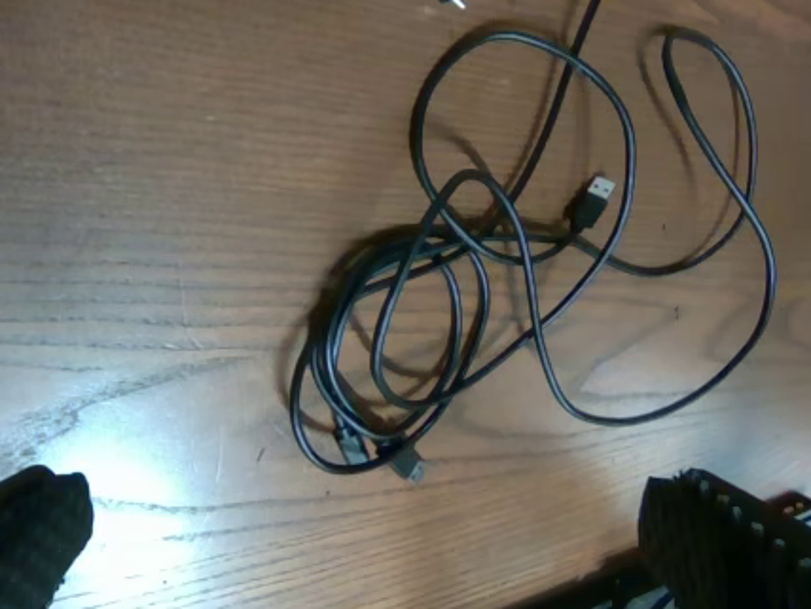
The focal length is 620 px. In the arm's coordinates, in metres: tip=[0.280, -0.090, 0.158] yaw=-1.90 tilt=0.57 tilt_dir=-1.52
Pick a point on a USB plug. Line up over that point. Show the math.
USB plug: at (597, 196)
Going straight down, the gripper lands at: (140, 276)
Offset right in the image ≈ 0.238 m
Offset up in the image ≈ 0.021 m
Image right, in the arm's axes = (cos(yaw), sin(yaw)) = (cos(-1.90), sin(-1.90)) = (-0.323, -0.946)
Image up, in the arm's axes = (-sin(yaw), cos(yaw)) = (0.946, -0.323)
Move = offset right × image right + offset up × image up = 0.238 × (-0.323, -0.946) + 0.021 × (0.946, -0.323) = (-0.057, -0.232) m
Goal = tip + move = (0.280, -0.090) + (-0.057, -0.232) = (0.223, -0.322) m
Length of the move = √((-0.057)² + (-0.232)²) = 0.239 m
Lined up to begin with (within 0.02 m)? 0.239 ≥ 0.02, so no
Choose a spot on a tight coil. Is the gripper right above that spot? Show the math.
Tight coil: at (374, 372)
Going straight down, the gripper lands at: (140, 276)
Offset right in the image ≈ 0.099 m
Offset up in the image ≈ -0.056 m
Image right, in the arm's axes = (cos(yaw), sin(yaw)) = (cos(-1.90), sin(-1.90)) = (-0.323, -0.946)
Image up, in the arm's axes = (-sin(yaw), cos(yaw)) = (0.946, -0.323)
Move = offset right × image right + offset up × image up = 0.099 × (-0.323, -0.946) + (-0.056) × (0.946, -0.323) = (-0.085, -0.076) m
Goal = tip + move = (0.280, -0.090) + (-0.085, -0.076) = (0.195, -0.166) m
Length of the move = √((-0.085)² + (-0.076)²) = 0.114 m
Lined up (within 0.02 m)? 0.114 ≥ 0.02, so no
